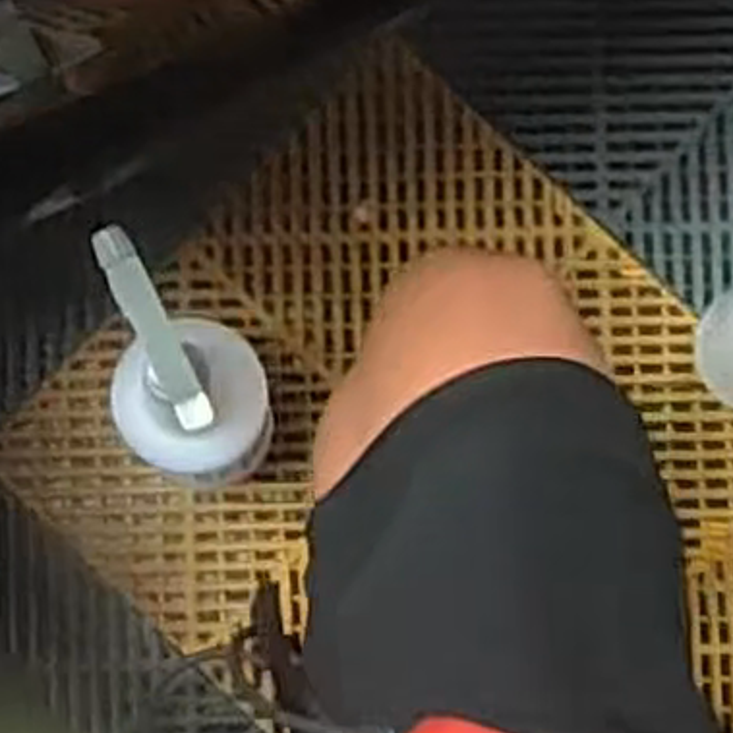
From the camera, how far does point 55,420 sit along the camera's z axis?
0.90 metres

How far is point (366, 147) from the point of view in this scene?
0.94m

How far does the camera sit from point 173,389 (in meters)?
0.62

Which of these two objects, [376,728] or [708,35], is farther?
[708,35]

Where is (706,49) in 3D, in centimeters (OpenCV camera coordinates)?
(23.1, -21.4, 96.0)

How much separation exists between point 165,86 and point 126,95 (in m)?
0.02

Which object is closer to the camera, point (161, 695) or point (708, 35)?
point (161, 695)

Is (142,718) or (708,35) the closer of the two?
(142,718)

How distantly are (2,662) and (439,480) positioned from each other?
365 mm

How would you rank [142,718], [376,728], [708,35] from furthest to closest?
[708,35], [142,718], [376,728]

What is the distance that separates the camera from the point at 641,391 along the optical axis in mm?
928

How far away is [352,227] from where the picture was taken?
0.93 metres

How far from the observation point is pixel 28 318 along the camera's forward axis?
35.75 inches

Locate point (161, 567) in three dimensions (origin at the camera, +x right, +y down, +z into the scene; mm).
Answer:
(-133, 131, 886)

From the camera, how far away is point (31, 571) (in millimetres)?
884

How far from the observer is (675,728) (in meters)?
0.64

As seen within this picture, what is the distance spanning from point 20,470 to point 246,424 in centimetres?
22.8

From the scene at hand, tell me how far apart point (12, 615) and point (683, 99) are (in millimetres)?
564

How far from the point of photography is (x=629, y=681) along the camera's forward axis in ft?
2.10

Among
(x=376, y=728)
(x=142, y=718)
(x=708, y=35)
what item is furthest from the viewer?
(x=708, y=35)

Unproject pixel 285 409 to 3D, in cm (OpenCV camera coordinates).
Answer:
(-5.3, 2.8, 89.9)

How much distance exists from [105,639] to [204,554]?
0.09 metres
